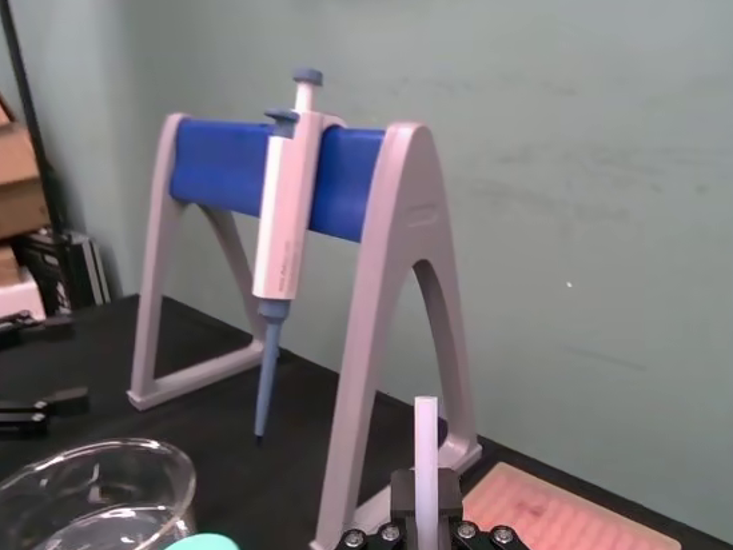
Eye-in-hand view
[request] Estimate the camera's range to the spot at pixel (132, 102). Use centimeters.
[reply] The depth is 127 cm.
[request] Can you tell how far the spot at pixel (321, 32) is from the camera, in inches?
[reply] It's roughly 33 in from the lens.
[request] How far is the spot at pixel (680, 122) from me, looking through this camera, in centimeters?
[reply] The depth is 53 cm.
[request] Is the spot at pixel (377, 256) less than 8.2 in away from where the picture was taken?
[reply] no
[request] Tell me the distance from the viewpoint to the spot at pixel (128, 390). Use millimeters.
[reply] 555 mm.
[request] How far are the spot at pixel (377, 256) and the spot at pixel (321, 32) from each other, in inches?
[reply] 25 in or so.
